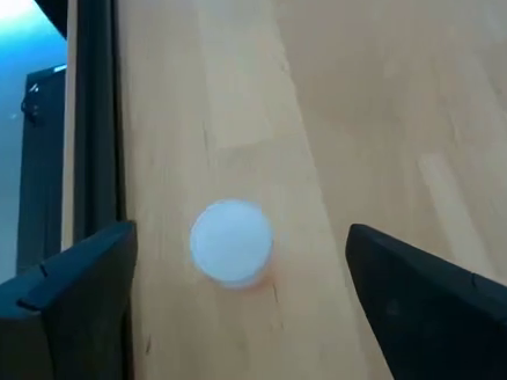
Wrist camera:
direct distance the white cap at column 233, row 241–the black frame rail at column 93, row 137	11.1 centimetres
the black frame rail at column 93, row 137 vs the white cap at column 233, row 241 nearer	the white cap
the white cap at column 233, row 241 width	2.6 centimetres
